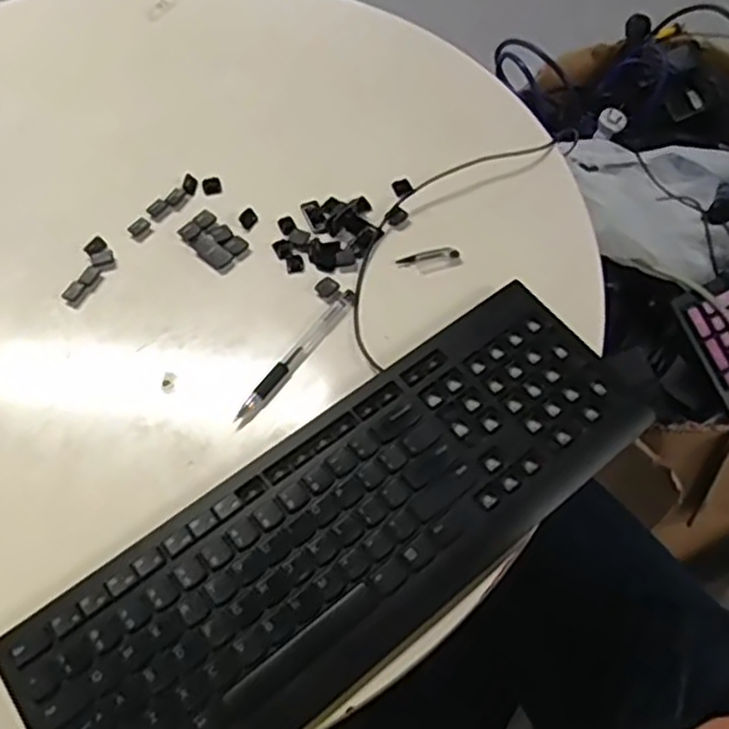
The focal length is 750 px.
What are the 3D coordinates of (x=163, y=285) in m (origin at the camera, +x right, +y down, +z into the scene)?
(-0.161, -0.064, 0.606)

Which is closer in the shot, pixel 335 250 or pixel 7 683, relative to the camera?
pixel 7 683

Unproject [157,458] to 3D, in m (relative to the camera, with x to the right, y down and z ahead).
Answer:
(-0.141, 0.064, 0.523)

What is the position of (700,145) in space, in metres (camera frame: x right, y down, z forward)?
(0.446, -0.290, 0.971)

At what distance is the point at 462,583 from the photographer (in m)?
0.469

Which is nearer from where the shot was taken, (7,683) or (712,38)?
(7,683)

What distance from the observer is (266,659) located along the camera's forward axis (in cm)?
44.3

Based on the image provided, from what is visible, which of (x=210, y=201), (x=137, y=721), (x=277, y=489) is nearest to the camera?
(x=137, y=721)

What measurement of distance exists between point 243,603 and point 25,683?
0.124 metres

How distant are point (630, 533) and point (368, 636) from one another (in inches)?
12.26

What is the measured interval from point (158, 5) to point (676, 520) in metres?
0.851

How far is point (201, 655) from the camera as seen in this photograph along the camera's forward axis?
441mm

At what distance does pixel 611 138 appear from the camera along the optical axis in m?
0.959

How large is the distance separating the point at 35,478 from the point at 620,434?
399 millimetres

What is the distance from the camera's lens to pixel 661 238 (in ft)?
2.599

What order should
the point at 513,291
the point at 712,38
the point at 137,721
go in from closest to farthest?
the point at 137,721
the point at 513,291
the point at 712,38

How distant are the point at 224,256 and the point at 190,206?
0.070 metres

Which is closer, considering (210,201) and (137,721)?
(137,721)

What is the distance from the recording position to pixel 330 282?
59.0cm

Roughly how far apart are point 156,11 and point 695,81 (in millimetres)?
768

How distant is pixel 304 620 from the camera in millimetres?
452

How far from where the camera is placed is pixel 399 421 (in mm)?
514

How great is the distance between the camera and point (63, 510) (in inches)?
19.95
